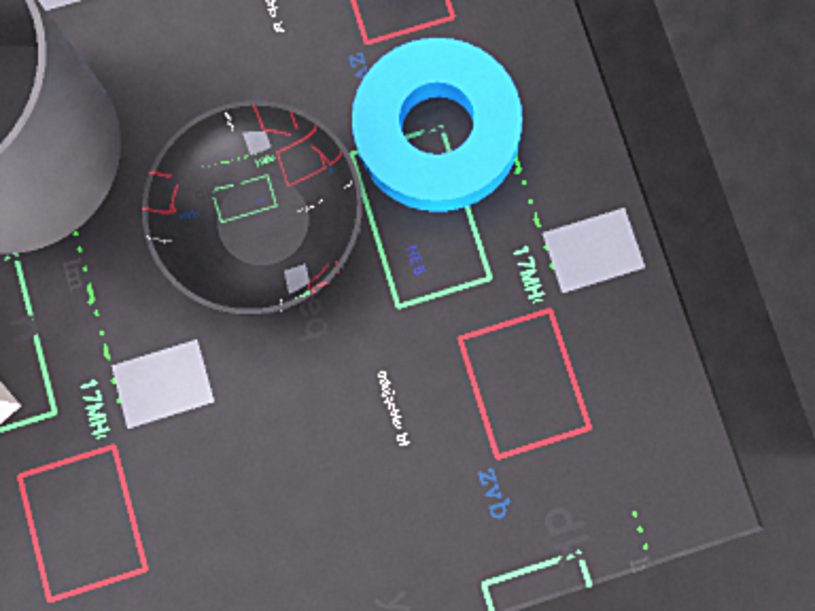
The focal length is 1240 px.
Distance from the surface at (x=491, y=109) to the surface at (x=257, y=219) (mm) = 110
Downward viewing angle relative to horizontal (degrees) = 80
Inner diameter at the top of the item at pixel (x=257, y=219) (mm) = 85
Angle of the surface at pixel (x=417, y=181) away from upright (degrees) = 90
